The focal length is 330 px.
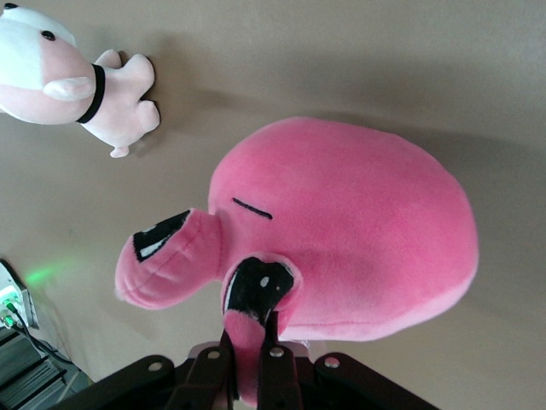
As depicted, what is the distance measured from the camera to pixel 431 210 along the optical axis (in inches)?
7.12

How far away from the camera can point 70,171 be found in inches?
24.29

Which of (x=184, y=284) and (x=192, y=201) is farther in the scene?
(x=192, y=201)

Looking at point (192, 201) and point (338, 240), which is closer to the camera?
point (338, 240)

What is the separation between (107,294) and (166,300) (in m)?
0.65

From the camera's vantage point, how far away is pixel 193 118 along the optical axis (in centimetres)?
42.3

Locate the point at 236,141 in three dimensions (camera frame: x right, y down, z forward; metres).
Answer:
(-0.047, -0.079, 0.401)

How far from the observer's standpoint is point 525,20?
0.773 feet

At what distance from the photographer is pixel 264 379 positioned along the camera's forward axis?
0.10 m

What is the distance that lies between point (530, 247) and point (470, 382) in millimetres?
171

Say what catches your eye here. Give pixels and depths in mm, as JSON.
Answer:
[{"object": "smaller pale pink-and-white plush animal", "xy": [73, 85], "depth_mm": 317}, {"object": "pink toy", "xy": [359, 231], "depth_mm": 168}]

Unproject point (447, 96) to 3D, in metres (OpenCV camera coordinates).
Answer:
(0.145, -0.092, 0.275)

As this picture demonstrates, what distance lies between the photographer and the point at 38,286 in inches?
35.44

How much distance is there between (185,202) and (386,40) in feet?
1.09

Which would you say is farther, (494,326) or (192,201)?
(192,201)

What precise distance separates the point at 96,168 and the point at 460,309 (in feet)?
1.90

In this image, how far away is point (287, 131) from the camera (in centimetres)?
22.3

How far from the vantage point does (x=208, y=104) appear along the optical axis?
0.40 metres
